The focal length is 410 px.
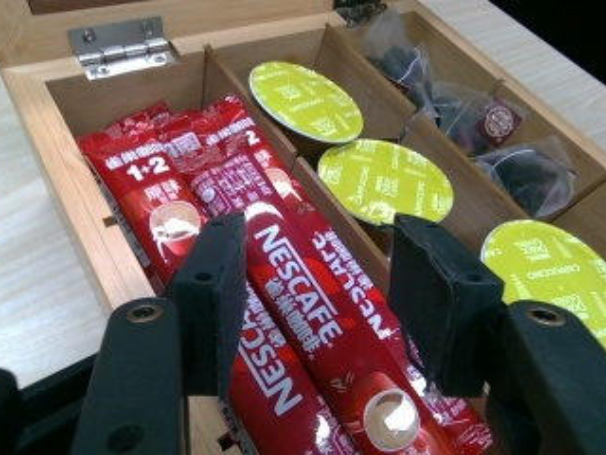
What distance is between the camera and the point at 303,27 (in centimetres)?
20.6

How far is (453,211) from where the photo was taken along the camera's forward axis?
0.628ft

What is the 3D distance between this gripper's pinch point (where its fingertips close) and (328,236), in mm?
26

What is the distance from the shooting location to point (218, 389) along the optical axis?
2.99 inches

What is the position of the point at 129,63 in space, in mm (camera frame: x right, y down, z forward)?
(-71, -68, 166)

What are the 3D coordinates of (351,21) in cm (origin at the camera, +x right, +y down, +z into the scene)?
(2.6, -11.0, 22.1)

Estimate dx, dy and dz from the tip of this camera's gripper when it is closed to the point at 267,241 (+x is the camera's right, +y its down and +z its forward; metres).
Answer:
(-0.016, -0.003, 0.011)

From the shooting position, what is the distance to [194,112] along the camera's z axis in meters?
0.16

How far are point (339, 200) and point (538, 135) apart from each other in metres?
0.13

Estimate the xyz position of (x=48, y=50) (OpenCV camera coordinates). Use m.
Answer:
(-0.097, -0.067, 0.151)

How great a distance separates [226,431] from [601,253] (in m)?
0.21

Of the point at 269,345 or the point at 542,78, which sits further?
the point at 542,78

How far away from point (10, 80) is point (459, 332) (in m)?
0.17

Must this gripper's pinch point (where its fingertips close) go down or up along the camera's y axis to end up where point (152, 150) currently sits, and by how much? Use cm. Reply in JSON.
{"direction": "up", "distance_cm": 3.4}

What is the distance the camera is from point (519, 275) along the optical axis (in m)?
0.14

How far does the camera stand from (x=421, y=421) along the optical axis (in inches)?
4.31

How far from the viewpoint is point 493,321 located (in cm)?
7.5

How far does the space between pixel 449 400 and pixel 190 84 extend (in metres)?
0.16

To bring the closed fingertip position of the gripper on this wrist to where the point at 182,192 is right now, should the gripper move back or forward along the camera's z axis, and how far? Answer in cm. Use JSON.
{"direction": "forward", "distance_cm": 1.8}

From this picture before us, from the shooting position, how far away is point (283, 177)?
0.15 metres

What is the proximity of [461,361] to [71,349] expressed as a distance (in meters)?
0.16

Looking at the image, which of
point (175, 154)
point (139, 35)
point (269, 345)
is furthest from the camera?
point (139, 35)

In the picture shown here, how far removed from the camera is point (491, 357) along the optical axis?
7.3cm

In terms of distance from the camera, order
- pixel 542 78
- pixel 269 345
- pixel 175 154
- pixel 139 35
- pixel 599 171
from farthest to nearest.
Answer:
1. pixel 542 78
2. pixel 599 171
3. pixel 139 35
4. pixel 175 154
5. pixel 269 345

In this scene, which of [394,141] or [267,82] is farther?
[394,141]

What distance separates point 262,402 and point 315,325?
0.081ft

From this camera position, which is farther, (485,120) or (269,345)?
(485,120)
